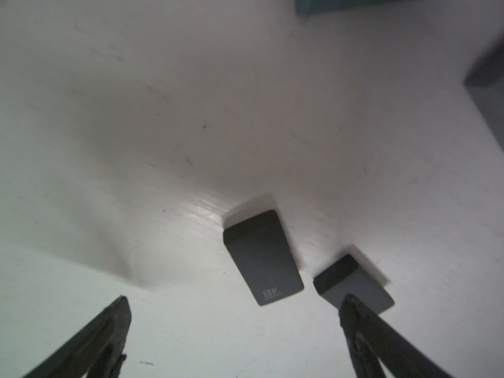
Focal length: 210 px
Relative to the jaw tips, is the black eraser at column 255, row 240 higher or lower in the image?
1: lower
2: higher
2
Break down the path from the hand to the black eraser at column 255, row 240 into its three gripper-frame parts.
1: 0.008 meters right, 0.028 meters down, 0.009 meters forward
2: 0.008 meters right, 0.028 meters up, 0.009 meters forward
2
